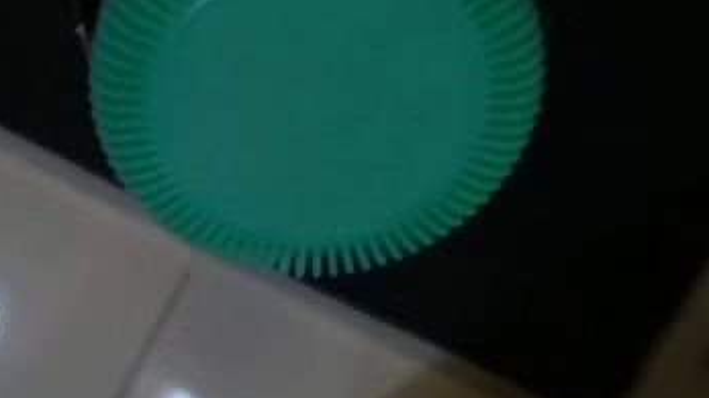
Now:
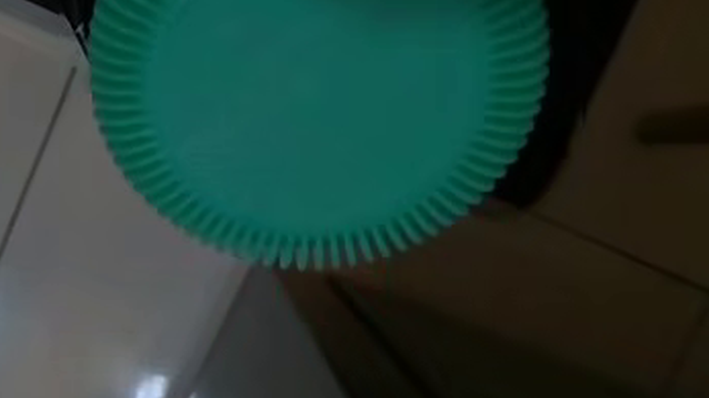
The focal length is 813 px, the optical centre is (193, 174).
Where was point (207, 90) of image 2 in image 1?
moved
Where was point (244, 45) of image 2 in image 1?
moved
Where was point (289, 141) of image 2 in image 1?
moved
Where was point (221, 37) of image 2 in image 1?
moved
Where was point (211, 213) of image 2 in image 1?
on the gripper
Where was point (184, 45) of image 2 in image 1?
moved
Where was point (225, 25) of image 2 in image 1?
moved
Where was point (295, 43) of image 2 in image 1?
moved
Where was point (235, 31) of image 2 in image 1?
moved
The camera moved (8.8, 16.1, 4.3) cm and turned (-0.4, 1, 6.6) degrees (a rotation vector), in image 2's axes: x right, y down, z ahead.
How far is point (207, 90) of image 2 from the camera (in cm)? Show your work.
Match in image 1: it moved, so can't triangulate
Depth ≈ 6.6 cm
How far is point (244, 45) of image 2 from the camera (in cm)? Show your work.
Match in image 1: it moved, so can't triangulate
Depth ≈ 6.4 cm
